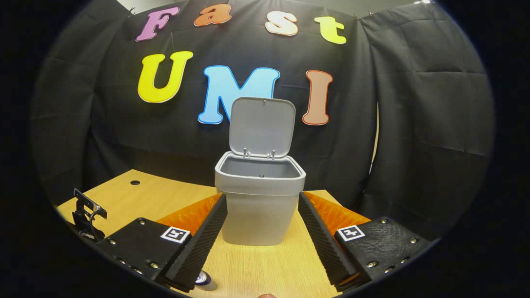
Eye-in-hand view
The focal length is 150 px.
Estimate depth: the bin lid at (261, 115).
Roughly 0.452 meters

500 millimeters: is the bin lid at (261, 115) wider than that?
No

